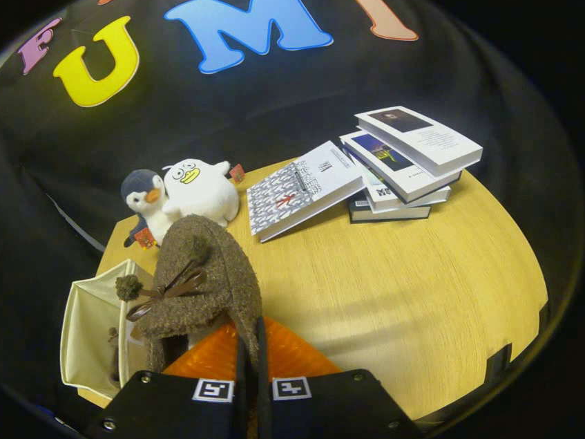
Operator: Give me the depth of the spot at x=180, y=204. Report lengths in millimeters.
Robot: 450
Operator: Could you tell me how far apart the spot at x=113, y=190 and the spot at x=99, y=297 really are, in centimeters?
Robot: 52.6
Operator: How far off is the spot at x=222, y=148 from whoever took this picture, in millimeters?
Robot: 600
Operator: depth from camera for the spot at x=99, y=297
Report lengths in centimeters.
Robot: 30.3
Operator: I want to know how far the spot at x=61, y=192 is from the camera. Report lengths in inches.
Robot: 22.1
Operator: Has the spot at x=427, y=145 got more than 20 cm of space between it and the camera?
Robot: yes
